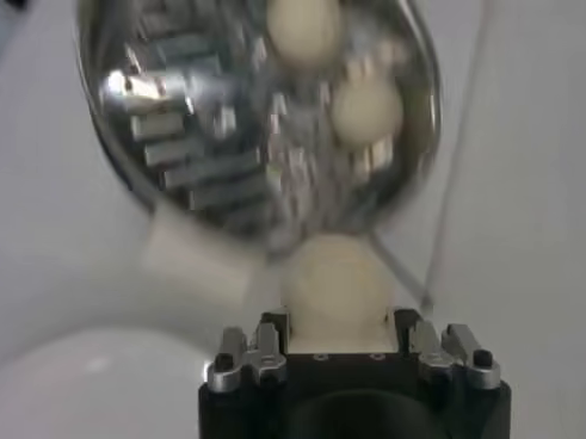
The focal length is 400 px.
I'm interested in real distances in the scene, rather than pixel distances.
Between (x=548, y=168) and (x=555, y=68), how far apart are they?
0.17 metres

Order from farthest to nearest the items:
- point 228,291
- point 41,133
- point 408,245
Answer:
1. point 408,245
2. point 41,133
3. point 228,291

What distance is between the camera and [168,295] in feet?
1.50

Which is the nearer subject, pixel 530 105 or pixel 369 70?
pixel 369 70

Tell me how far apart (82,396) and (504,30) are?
2.564 ft

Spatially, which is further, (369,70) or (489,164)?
(489,164)

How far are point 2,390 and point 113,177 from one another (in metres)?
0.23

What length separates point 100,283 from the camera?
1.443 feet

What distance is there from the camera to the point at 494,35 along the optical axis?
0.63m

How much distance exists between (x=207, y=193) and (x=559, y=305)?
53.4cm

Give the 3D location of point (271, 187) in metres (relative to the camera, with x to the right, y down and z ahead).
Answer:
(-0.019, -0.029, 0.365)

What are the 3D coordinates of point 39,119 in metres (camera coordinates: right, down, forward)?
(-0.271, -0.107, 0.446)

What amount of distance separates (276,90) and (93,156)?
0.23m

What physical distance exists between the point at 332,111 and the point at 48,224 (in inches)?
12.55

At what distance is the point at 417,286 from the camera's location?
1.830 ft

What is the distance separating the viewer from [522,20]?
0.64 m

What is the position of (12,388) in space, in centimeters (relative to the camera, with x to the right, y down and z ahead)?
(-26.9, 16.3, 39.9)

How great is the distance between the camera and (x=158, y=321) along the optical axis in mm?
450

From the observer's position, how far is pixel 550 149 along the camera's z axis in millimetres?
596

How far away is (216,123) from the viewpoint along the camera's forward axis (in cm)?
35.5

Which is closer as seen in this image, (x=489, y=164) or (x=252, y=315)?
(x=252, y=315)

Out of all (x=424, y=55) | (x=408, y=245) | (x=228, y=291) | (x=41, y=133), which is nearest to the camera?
(x=228, y=291)

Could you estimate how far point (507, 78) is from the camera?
0.61 meters
